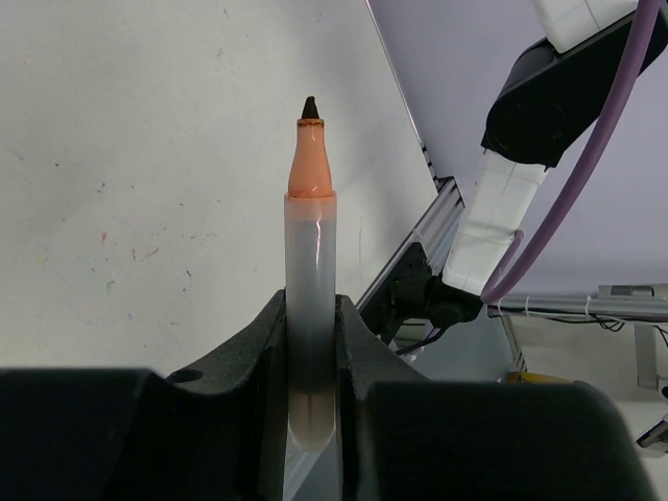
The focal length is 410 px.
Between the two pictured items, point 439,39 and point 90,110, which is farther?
point 439,39

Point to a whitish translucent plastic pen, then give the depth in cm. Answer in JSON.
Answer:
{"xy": [310, 240], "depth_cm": 10.8}

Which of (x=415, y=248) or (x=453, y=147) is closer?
(x=415, y=248)

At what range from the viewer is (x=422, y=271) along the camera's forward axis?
662 mm

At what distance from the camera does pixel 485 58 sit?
2.015 feet

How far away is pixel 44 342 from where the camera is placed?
0.293 m

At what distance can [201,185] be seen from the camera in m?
0.391

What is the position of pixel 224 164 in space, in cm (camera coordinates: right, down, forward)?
(-10.8, -8.9, 41.1)

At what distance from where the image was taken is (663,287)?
69.9cm

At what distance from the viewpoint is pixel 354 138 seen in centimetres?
56.6

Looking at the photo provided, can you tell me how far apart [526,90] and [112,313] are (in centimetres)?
35.7

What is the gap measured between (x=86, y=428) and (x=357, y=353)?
64 millimetres

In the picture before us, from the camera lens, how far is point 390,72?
644 mm

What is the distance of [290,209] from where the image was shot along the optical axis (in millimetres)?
108

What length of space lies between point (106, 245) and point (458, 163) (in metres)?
0.612

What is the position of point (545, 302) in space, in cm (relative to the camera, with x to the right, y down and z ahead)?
(42.6, 9.8, 81.2)

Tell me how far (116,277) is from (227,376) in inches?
11.86

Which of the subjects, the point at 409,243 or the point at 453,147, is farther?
the point at 453,147
